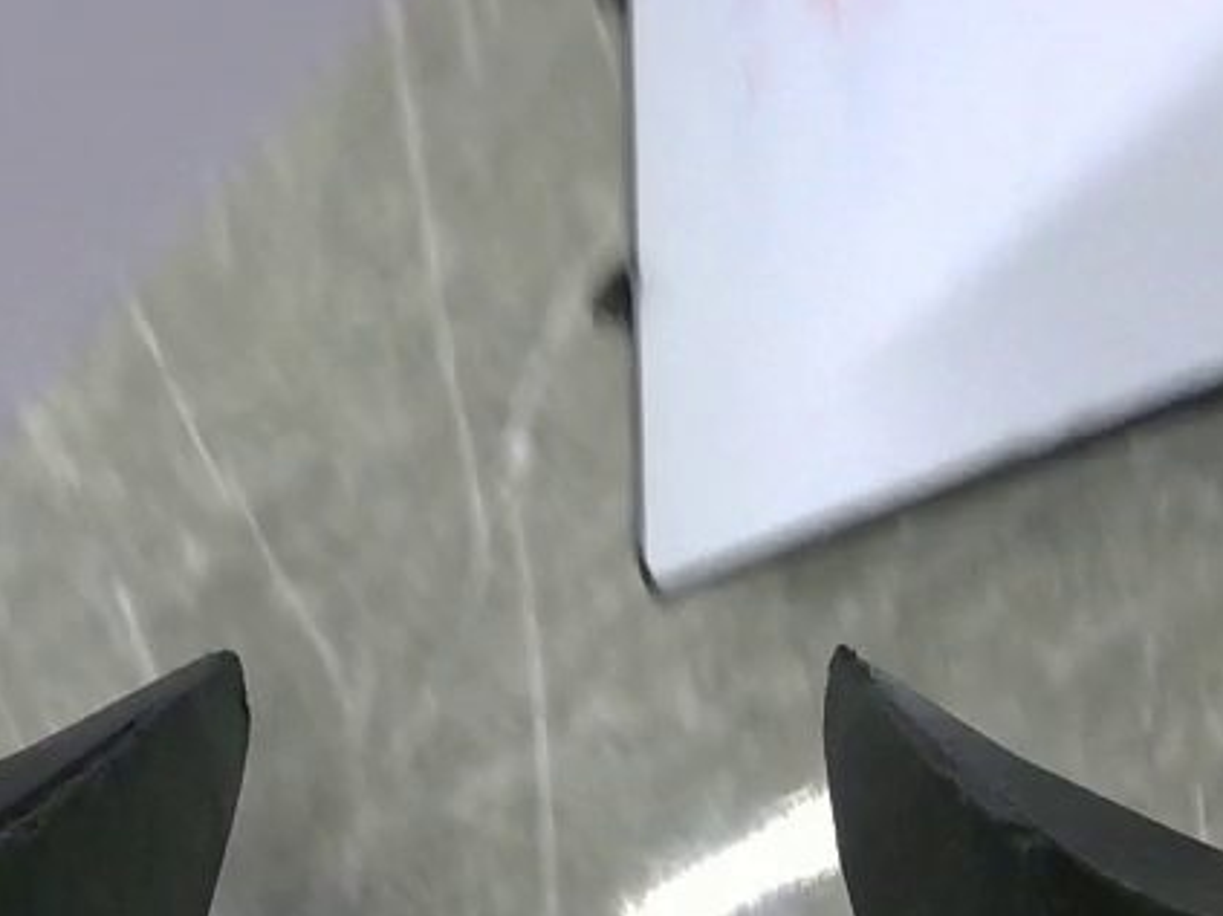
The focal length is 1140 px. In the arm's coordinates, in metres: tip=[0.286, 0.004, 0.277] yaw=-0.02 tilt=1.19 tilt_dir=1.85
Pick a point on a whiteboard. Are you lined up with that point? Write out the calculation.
Whiteboard: at (877, 247)
Where the gripper would land if lowered vertically: (1040, 749)
Gap right in the image ≈ 0.004 m
Gap up in the image ≈ 0.117 m
Image right, in the arm's axes = (cos(yaw), sin(yaw)) = (cos(-0.02), sin(-0.02)) = (1.000, -0.020)
Image up, in the arm's axes = (-sin(yaw), cos(yaw)) = (0.020, 1.000)
Move = gap right × image right + gap up × image up = 0.004 × (1.000, -0.020) + 0.117 × (0.020, 1.000) = (0.006, 0.117) m
Goal = tip + move = (0.286, 0.004) + (0.006, 0.117) = (0.292, 0.121) m
Length of the move = √(0.006² + 0.117²) = 0.117 m
Lined up (within 0.02 m)? 0.117 ≥ 0.02, so no
